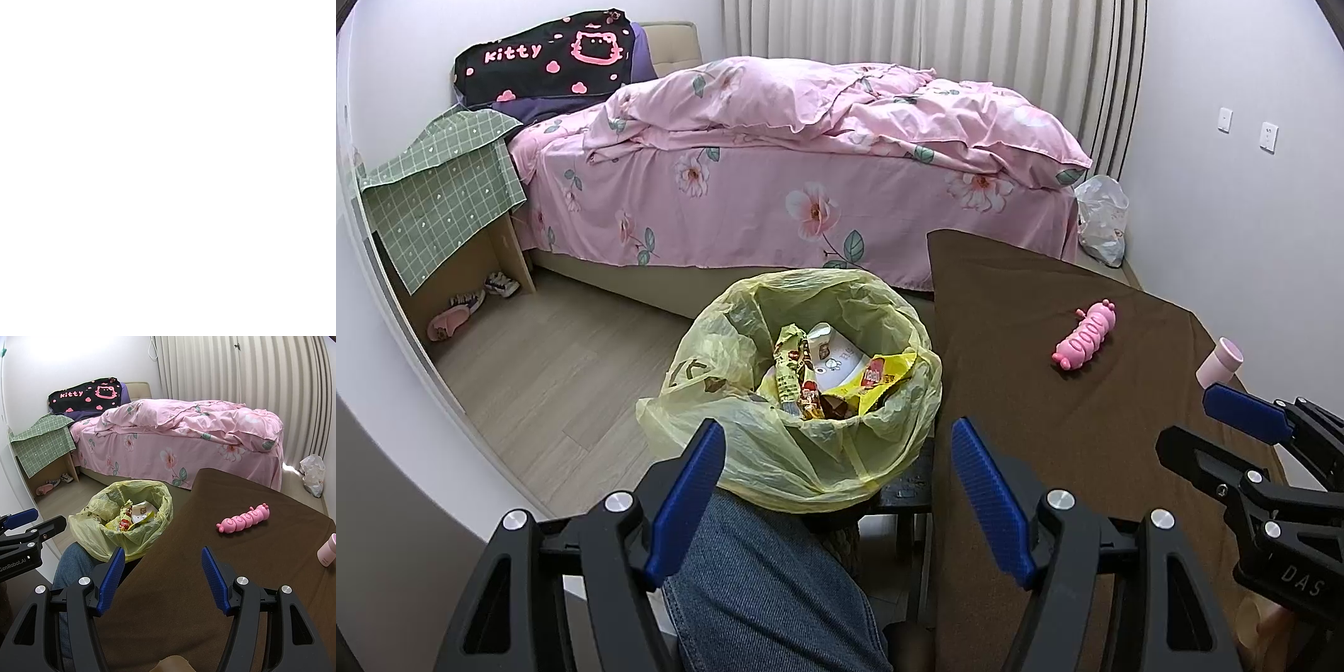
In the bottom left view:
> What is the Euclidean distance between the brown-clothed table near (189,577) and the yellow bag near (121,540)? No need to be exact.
169 mm
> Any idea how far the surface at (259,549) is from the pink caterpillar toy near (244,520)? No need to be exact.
69 mm
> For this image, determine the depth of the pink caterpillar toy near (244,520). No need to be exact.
302 mm
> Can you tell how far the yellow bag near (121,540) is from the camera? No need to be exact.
328 mm
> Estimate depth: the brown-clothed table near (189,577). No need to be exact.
229 mm
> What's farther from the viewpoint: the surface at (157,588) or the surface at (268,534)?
The surface at (268,534)
